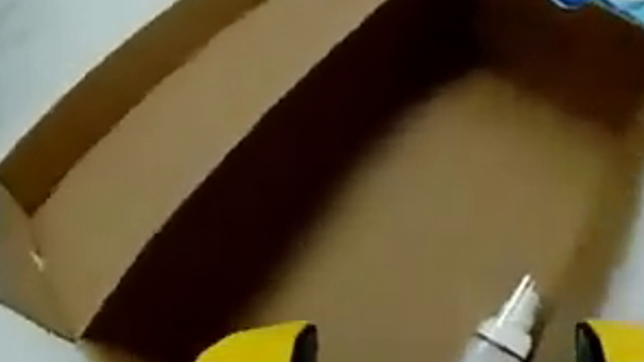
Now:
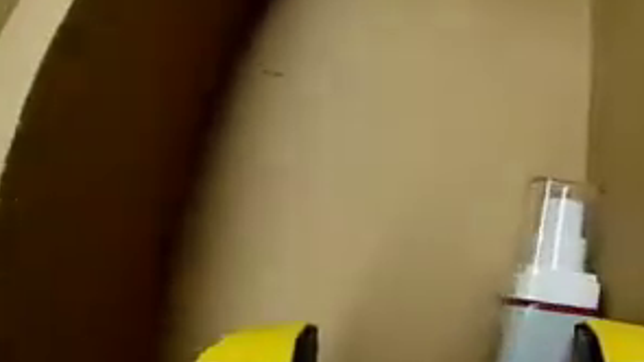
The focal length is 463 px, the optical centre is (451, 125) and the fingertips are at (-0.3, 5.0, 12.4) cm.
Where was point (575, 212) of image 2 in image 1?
[533, 299]
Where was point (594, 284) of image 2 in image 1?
[528, 343]
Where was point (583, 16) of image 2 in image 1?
[592, 187]
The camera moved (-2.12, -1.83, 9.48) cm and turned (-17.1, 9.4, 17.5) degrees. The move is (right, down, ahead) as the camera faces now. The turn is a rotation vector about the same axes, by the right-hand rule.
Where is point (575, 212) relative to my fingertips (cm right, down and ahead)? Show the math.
Same point in image 1: (533, 299)
Lens distortion: too large to triangulate
Depth ≈ 14.3 cm
Right of the camera ≈ 4.0 cm
Down from the camera ≈ 2.8 cm
From the fingertips = (right, down, depth) - fingertips = (4.0, 2.8, 14.3) - (-0.3, 5.0, 12.4) = (4.3, -2.2, 1.9) cm
Between the fingers? no
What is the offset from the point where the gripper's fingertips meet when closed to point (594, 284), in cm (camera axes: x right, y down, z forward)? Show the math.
Same point in image 1: (528, 343)
Lens distortion: too large to triangulate
Depth ≈ 13.0 cm
Right of the camera ≈ 4.4 cm
Down from the camera ≈ 4.8 cm
From the fingertips = (right, down, depth) - fingertips = (4.4, 4.8, 13.0) - (-0.3, 5.0, 12.4) = (4.7, -0.2, 0.6) cm
Between the fingers? maybe
